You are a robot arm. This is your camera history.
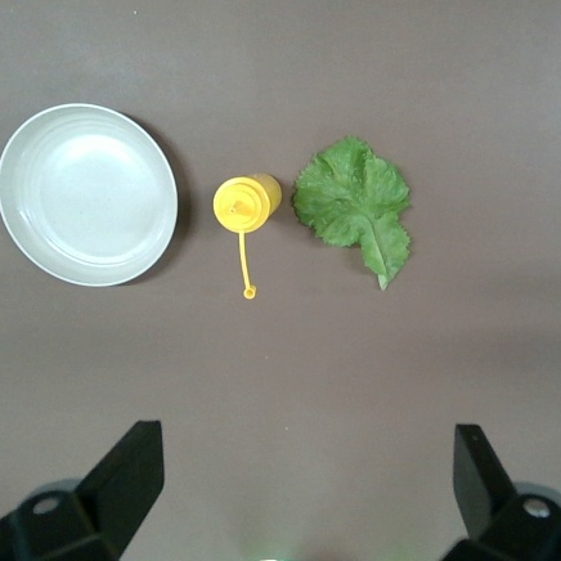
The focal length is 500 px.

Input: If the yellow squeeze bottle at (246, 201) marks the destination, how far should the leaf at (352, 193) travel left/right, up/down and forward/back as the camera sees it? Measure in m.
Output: left: 0.088, down: 0.023, back: 0.136
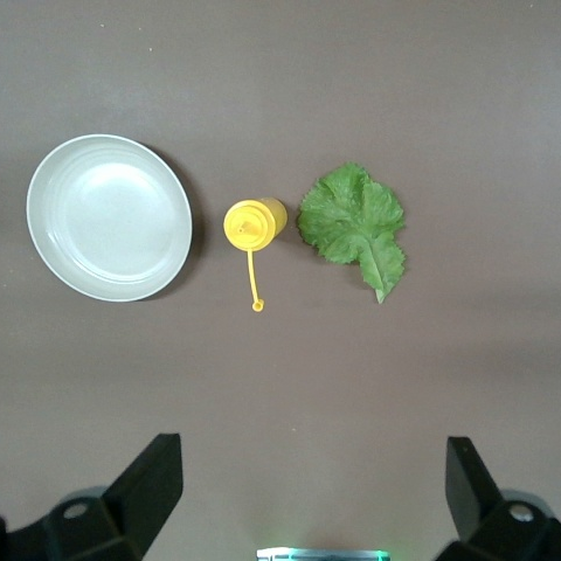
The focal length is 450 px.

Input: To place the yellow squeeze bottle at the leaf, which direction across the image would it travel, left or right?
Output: right
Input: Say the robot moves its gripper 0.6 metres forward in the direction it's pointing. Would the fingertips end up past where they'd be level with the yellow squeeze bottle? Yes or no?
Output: yes
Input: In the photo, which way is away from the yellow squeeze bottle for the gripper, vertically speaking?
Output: down
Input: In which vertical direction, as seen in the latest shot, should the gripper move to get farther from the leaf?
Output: down
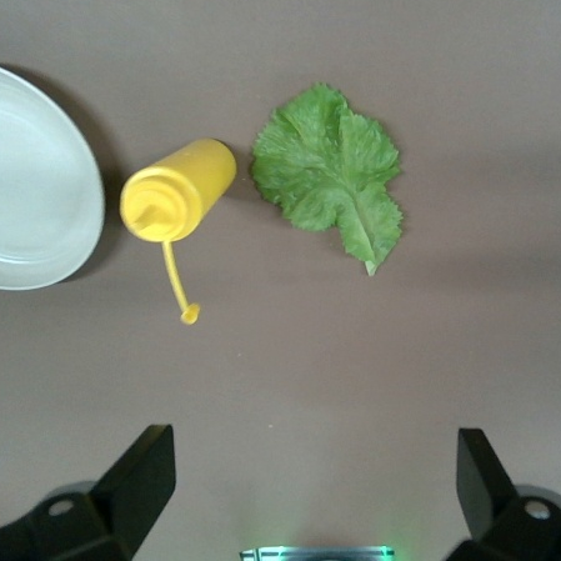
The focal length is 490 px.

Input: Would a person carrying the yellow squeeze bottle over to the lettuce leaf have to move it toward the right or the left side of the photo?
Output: right
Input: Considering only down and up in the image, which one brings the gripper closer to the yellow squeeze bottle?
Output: up
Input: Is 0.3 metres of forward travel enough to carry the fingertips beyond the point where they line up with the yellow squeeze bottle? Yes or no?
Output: yes
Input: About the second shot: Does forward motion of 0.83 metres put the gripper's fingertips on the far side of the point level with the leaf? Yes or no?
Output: yes
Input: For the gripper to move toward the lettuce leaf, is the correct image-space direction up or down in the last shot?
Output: up
